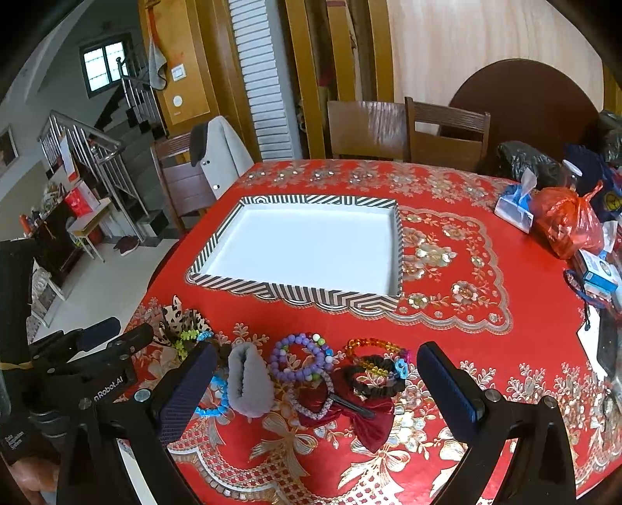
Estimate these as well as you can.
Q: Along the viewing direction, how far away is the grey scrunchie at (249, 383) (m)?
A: 0.228
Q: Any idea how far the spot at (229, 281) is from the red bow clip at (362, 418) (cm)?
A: 25.9
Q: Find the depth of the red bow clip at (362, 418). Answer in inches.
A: 8.4
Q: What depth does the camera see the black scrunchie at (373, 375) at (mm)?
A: 260
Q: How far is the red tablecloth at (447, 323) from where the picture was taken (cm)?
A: 28.9
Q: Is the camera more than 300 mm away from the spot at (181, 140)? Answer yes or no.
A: yes
